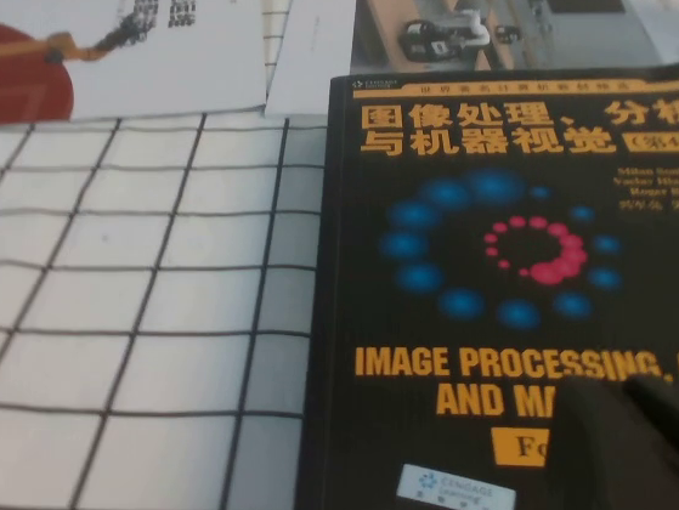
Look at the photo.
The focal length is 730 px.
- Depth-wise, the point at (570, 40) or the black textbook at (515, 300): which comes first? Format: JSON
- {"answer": "black textbook at (515, 300)"}
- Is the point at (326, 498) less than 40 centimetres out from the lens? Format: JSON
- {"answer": true}
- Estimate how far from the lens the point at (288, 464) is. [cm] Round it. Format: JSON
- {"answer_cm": 26}
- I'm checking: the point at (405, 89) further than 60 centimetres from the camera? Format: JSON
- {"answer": false}
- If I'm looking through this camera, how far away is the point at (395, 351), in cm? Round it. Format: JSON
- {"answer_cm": 25}
